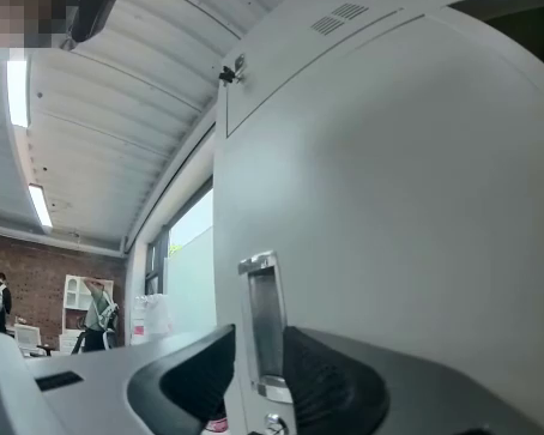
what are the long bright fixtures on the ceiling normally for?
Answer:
Lighting the room.
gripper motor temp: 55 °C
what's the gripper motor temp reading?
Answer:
55 °C
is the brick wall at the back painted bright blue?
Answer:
No, it's reddish-brown.
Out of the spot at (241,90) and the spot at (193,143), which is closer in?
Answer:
spot at (241,90)
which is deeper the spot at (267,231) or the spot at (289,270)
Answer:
spot at (267,231)
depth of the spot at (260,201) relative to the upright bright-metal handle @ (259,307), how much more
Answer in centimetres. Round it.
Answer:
3
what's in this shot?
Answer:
A tilted indoor view of a large pale cabinet-like panel with a metal handle close to two dark gripper fingers, with a white ceiling, a window and a brick wall off to the left.
